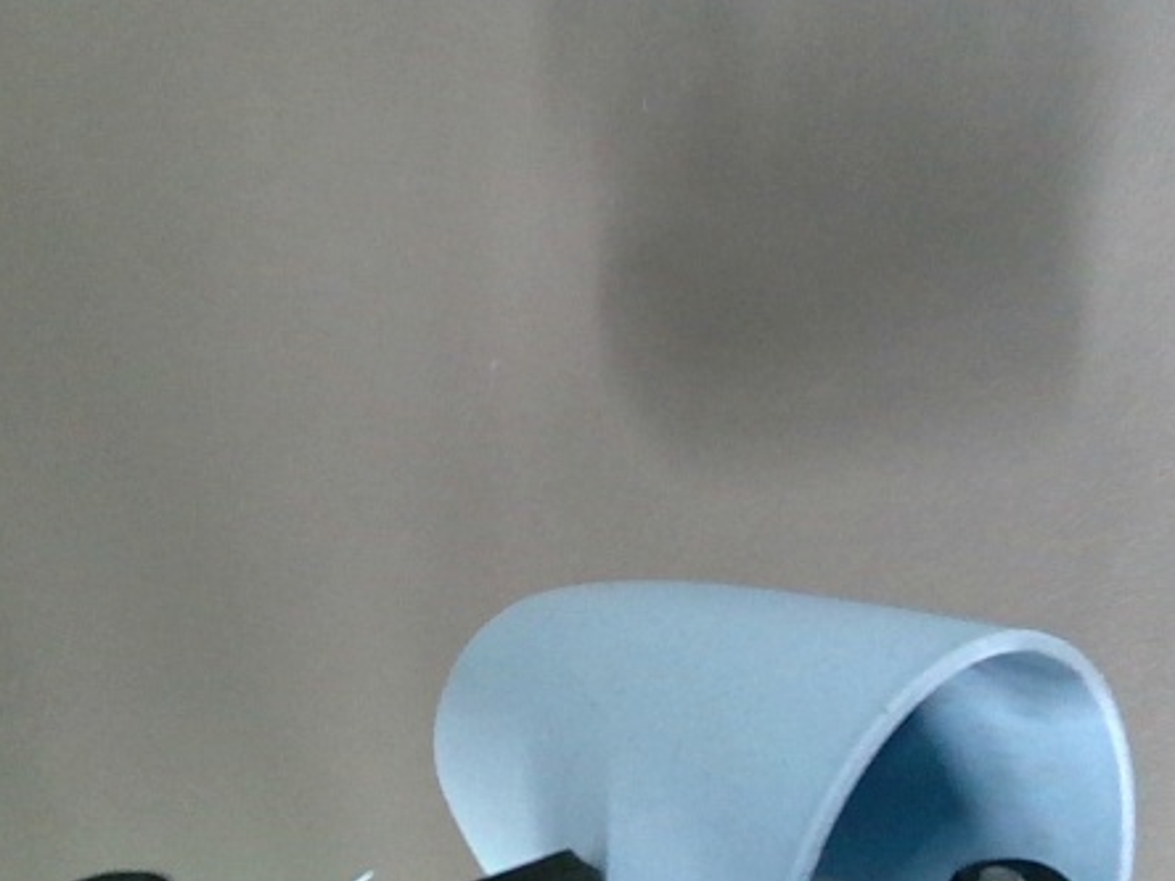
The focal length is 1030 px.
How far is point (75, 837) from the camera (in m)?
0.50
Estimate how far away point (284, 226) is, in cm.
33.2
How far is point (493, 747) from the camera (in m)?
0.16
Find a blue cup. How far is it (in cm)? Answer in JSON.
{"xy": [742, 750], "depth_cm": 12.2}
